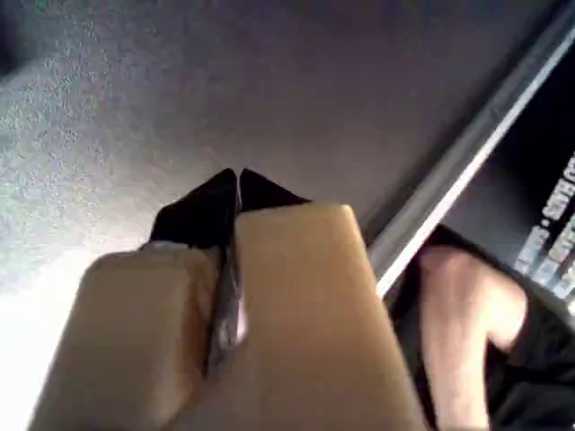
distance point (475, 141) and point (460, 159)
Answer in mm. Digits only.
23

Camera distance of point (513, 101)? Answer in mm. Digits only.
425

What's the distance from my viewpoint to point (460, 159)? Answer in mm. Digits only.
414

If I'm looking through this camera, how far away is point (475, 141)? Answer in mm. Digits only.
418

